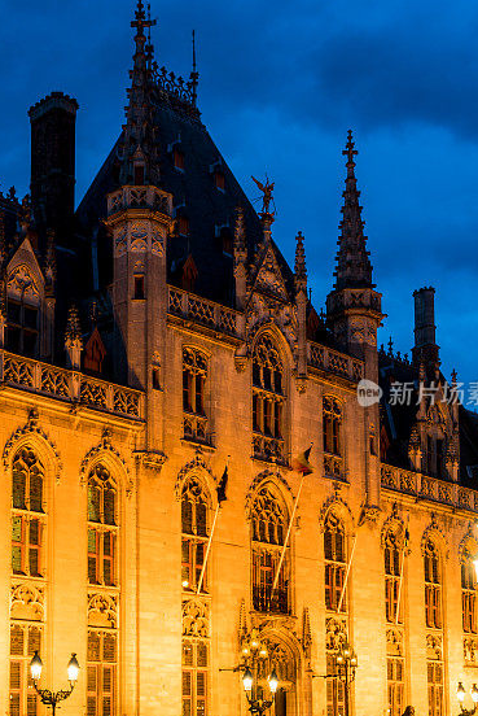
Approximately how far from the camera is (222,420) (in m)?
51.0

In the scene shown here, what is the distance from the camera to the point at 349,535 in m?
57.3

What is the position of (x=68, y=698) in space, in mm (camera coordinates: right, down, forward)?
(-5346, 10632, 42094)

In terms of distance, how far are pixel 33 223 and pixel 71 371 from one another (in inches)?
342

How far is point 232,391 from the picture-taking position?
170 ft

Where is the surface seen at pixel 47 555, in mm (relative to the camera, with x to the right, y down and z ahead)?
(-6083, 6267, 42819)

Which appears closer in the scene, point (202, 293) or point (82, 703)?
point (82, 703)

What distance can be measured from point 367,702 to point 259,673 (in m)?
7.47

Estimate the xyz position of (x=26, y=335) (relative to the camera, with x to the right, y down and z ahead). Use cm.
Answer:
(-719, -77, 4586)

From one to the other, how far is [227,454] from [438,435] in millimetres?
20540

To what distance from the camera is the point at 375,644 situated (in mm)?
57934

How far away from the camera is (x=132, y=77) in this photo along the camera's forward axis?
166 ft

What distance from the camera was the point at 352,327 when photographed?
201ft

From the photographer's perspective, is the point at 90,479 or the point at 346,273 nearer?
the point at 90,479

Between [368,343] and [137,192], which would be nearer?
[137,192]

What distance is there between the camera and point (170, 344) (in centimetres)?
4890

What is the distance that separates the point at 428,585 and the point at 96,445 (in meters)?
24.2

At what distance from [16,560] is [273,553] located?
548 inches

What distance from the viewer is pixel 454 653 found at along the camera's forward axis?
6440 cm

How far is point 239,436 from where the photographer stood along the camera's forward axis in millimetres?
51822

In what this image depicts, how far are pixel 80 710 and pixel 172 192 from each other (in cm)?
2224
